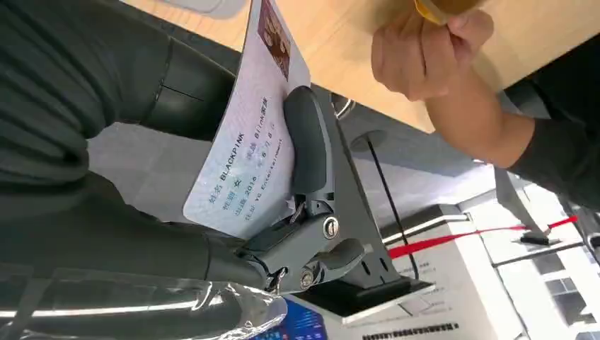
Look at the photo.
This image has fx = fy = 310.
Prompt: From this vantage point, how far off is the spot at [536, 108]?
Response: 74.7 centimeters.

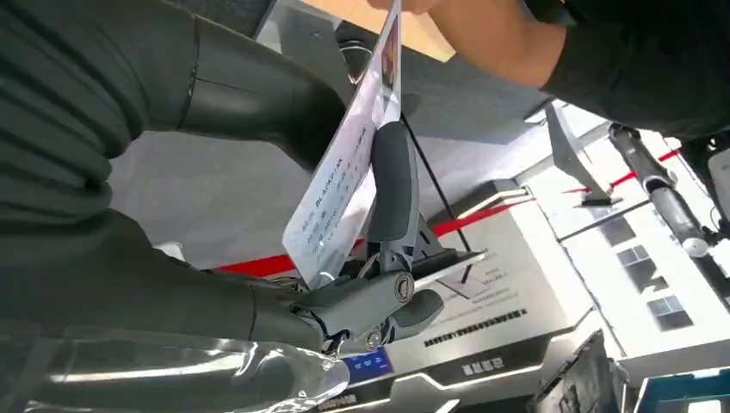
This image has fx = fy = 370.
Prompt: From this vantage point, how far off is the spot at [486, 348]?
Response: 467.5 centimeters.

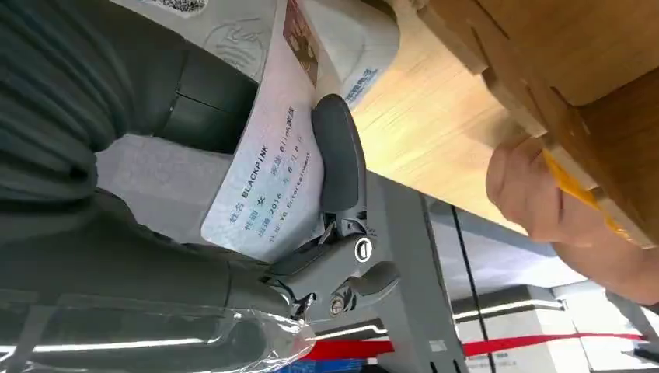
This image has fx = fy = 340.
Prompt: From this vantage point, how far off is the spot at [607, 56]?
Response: 11.6 centimeters.

